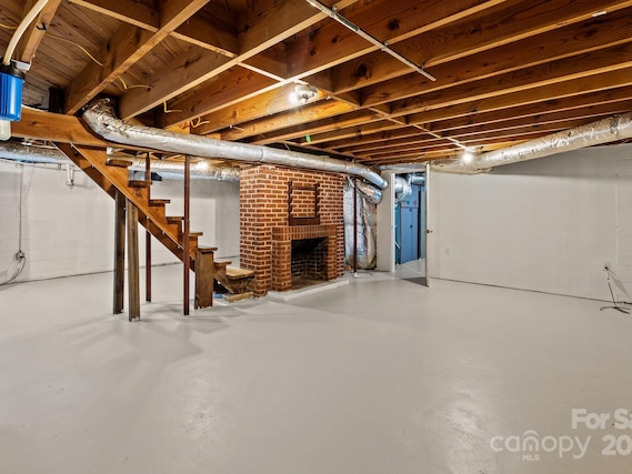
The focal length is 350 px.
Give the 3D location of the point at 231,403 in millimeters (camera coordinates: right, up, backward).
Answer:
(-493, -982, -2075)

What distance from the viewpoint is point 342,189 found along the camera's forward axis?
5934mm

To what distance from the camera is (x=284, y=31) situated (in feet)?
5.46

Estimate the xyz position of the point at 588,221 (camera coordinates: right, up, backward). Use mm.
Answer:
(3543, 202, -4369)

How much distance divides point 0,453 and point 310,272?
14.4 ft

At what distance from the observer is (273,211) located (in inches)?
188

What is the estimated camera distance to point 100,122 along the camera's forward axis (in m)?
2.94

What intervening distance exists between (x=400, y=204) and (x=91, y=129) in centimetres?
607

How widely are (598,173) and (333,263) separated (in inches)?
148

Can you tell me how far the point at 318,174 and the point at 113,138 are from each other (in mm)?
2932

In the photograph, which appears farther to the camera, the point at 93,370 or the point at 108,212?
the point at 108,212

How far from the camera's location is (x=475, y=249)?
5.48 metres

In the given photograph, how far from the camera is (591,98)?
8.89ft

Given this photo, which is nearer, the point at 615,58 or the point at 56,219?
the point at 615,58

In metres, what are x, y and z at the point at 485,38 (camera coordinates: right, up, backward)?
(0.90, 1.05, -1.80)

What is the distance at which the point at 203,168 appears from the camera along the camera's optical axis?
568 cm

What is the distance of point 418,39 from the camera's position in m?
2.03

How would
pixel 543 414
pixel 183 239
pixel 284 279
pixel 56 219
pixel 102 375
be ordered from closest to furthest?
pixel 543 414 < pixel 102 375 < pixel 183 239 < pixel 284 279 < pixel 56 219

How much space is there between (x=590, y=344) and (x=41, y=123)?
15.8 ft

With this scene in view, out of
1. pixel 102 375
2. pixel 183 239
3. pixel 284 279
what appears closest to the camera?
pixel 102 375

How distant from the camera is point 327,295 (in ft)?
15.6

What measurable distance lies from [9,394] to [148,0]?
7.88 ft

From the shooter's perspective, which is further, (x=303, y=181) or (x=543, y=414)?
(x=303, y=181)
